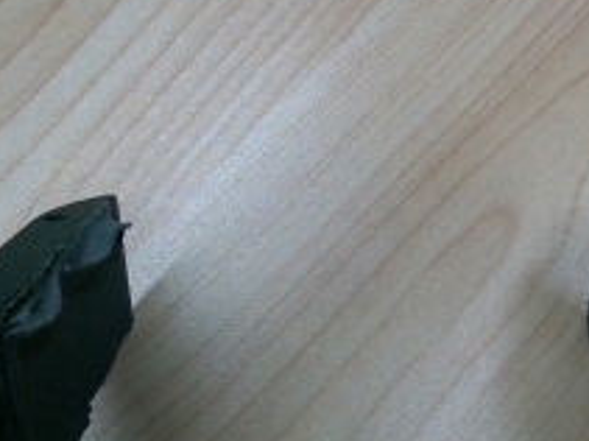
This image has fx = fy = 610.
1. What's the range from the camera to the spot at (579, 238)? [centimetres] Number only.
10.5
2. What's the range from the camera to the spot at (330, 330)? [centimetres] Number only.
9.9
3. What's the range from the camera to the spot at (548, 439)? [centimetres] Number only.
9.0
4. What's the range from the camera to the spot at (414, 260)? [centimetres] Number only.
10.4
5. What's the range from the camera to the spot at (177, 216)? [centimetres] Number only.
11.0
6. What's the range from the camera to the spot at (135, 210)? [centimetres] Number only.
11.0
